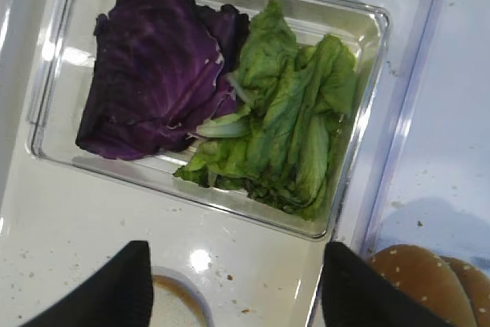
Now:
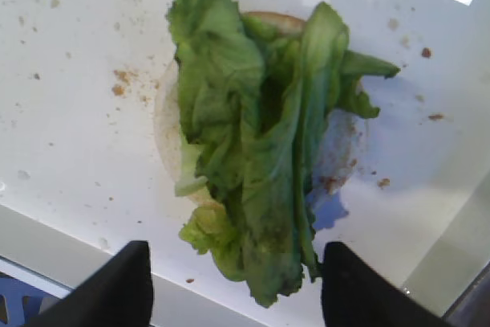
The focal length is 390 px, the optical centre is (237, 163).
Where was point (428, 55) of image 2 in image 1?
[231, 278]
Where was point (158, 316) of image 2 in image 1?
out of view
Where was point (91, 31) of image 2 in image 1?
[52, 287]
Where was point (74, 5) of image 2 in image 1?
[42, 274]
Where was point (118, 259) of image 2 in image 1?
on the gripper
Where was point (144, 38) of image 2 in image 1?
hidden
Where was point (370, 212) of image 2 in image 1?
out of view
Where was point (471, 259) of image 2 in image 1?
out of view
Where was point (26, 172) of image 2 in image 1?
out of view
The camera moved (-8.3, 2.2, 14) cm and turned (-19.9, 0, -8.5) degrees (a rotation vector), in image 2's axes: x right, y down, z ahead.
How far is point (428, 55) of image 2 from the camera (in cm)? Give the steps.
Same point in image 1: (231, 278)
Lens distortion: small
With the camera's turn undone = (231, 278) rotated by (19.9, 0, 8.5) degrees = (225, 138)
Parallax in x = 225 − 428 = -203 px
Pixels from centre = 225 − 237 = -12 px
Depth = (focal length × move right − pixels from centre × move ahead) ÷ parallax = (390 × (-8.3) − (-12) × 14) ÷ (-203) = (-3237 − (-168)) ÷ (-203) = -3069 ÷ (-203) = 15.1 cm
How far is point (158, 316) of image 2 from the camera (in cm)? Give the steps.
Same point in image 1: out of view, so can't triangulate
Depth ≈ 20.1 cm
